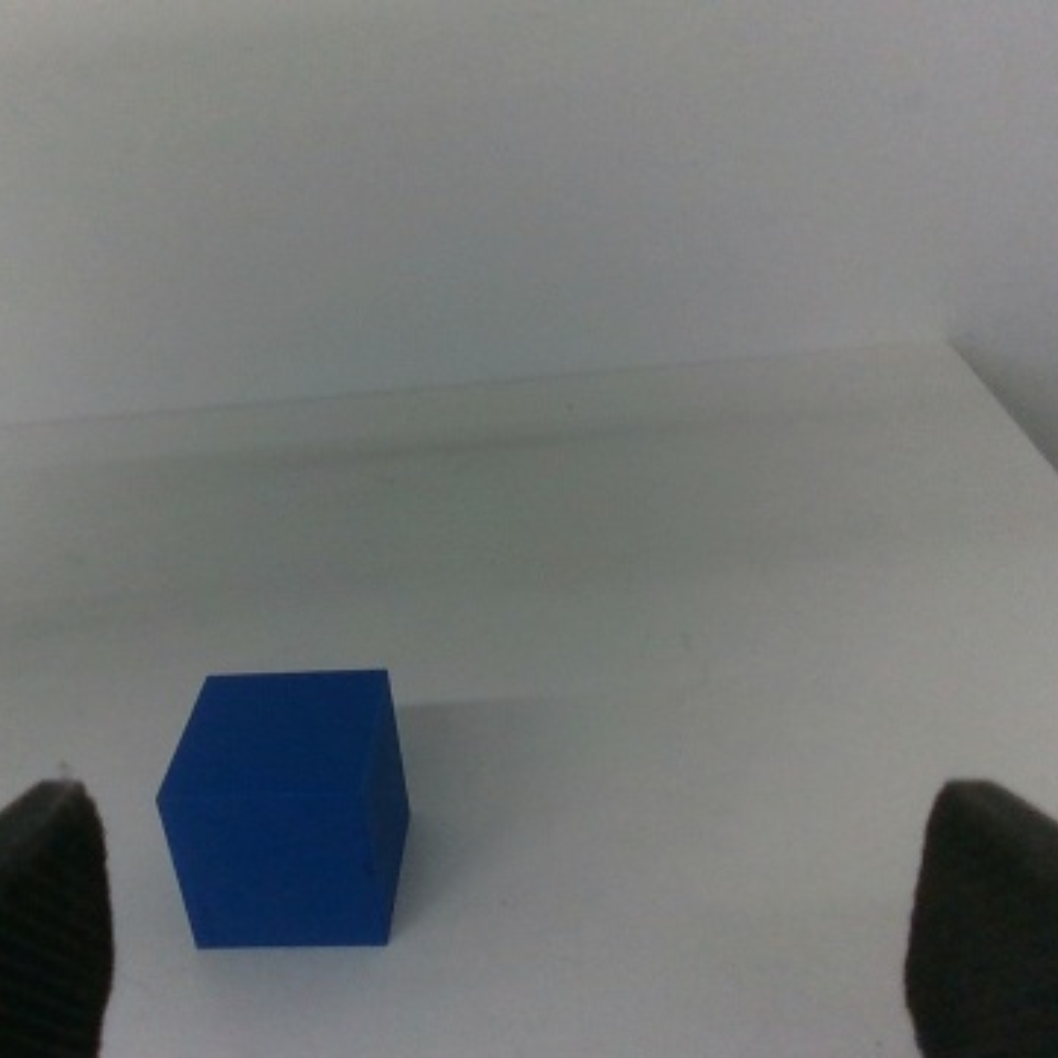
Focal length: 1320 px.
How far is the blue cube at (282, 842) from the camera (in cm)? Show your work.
Actual size ≈ 6.7 cm
Opposite edges: (279, 675), (284, 945)
Size in the image = √((284 − 279)² + (945 − 675)²) = 270 px
Depth = focal length × actual size / size in the image = 1320 × 6.7 / 270 = 32.8 cm
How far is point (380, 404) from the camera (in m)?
0.636
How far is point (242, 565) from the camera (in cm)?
51.4
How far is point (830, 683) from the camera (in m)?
0.407
